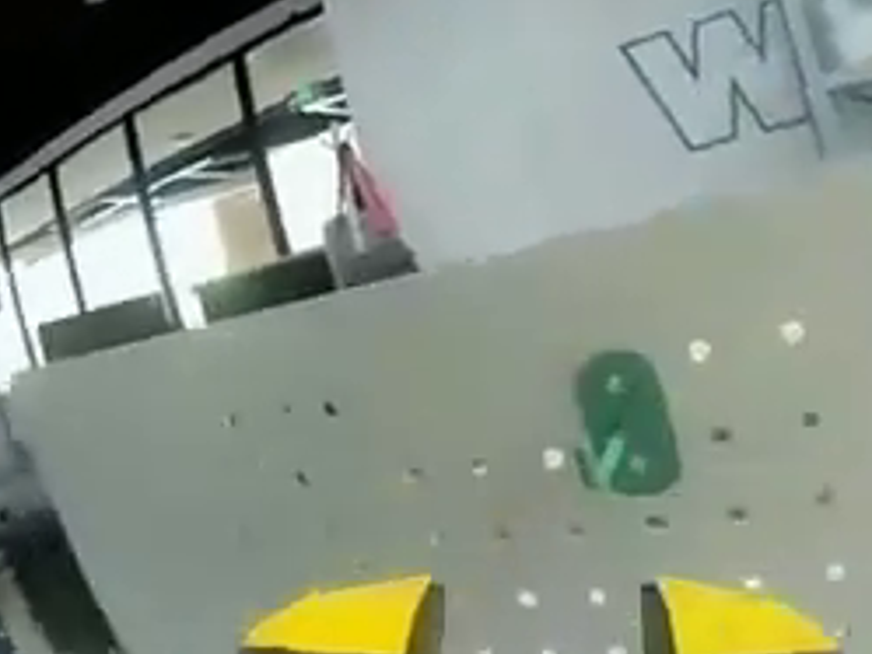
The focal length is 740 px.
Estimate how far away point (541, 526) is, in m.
0.22
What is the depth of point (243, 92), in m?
4.00
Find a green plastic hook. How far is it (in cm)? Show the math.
Position in the image: (625, 421)
Opposite edges: (578, 426), (669, 420)
Apparent size = √((669 - 578)² + (426 - 420)²) = 91 px
True size ≈ 2.7 cm
Depth = focal length · true size / apparent size = 740 · 2.7 / 91 = 22.0 cm
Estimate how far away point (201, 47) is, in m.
3.98
